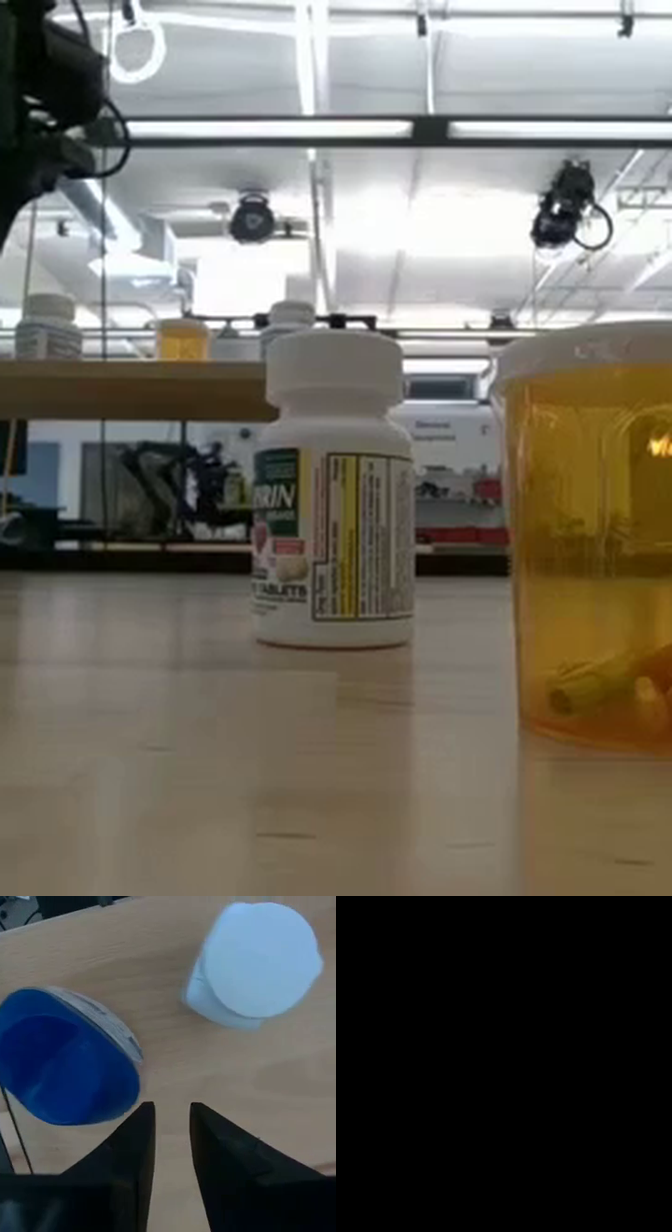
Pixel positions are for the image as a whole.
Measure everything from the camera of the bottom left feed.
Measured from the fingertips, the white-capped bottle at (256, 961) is 6.1 cm away.
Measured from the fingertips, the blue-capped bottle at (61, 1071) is 4.6 cm away.
